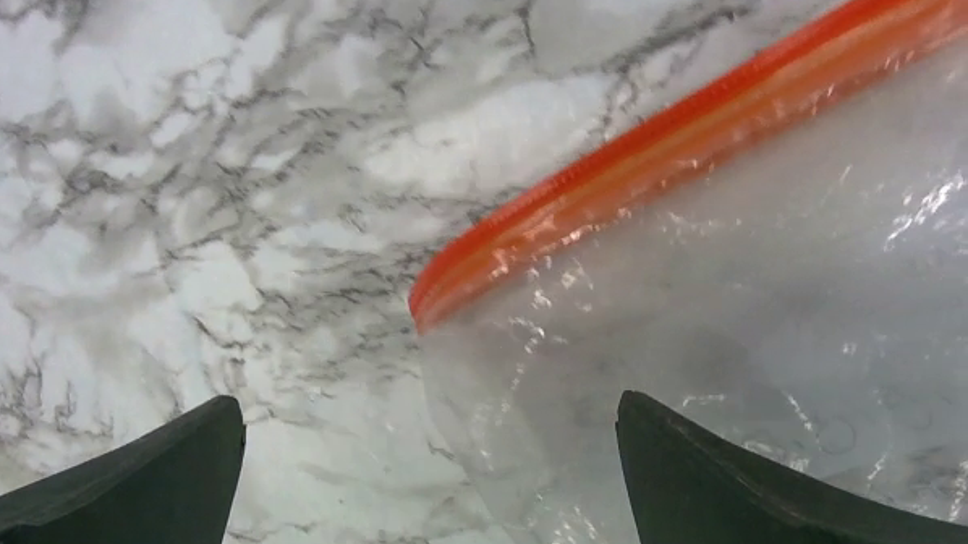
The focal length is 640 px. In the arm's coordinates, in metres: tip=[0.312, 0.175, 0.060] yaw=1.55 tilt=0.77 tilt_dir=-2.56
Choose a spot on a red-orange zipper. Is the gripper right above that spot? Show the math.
Red-orange zipper: at (912, 13)
Going straight down, the gripper lands at: (511, 354)
Gap right in the picture ≈ 0.087 m
Gap up in the picture ≈ 0.083 m
Picture right, in the arm's axes = (cos(yaw), sin(yaw)) = (cos(1.55), sin(1.55)) = (0.021, 1.000)
Picture up, in the arm's axes = (-sin(yaw), cos(yaw)) = (-1.000, 0.021)
Move = gap right · picture right + gap up · picture up = 0.087 · (0.021, 1.000) + 0.083 · (-1.000, 0.021) = (-0.081, 0.089) m
Goal = tip + move = (0.312, 0.175) + (-0.081, 0.089) = (0.231, 0.264) m
Distance to move = √((-0.081)² + 0.089²) = 0.120 m
Lined up (within 0.02 m)? 0.120 ≥ 0.02, so no
